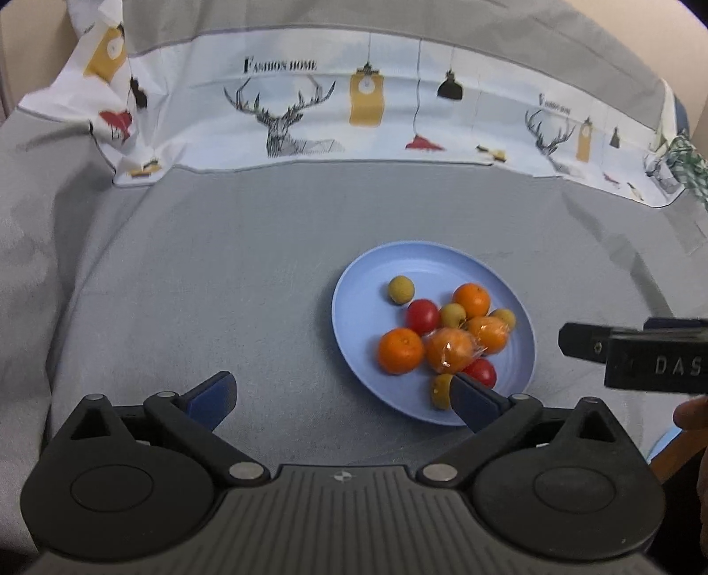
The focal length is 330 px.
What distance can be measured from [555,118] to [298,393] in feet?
2.67

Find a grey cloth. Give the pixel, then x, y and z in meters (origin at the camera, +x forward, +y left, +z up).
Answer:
(199, 274), at (0.312, 0.149, 0.022)

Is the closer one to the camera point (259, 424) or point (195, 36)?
point (259, 424)

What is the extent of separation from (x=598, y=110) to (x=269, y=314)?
96.2cm

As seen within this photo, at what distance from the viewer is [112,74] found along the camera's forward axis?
0.965 feet

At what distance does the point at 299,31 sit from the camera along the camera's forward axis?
0.41 meters

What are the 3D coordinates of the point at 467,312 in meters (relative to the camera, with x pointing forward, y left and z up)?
(0.298, -0.115, -0.015)

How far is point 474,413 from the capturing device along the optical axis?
0.11 m

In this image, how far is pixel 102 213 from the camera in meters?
0.34

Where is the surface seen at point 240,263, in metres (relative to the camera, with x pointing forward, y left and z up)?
(0.329, 0.110, 0.035)

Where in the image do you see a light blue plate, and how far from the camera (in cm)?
(363,283), 32.0 cm

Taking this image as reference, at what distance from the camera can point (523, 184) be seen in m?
0.51

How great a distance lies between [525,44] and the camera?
46.9 centimetres

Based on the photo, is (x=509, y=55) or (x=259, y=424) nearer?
(x=259, y=424)

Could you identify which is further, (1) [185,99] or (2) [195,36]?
(1) [185,99]

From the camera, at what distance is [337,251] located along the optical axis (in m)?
0.36

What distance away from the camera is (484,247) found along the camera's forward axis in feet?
1.29

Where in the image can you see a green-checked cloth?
[686, 164]

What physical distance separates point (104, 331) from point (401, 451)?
0.29 meters

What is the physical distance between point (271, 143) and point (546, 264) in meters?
0.46
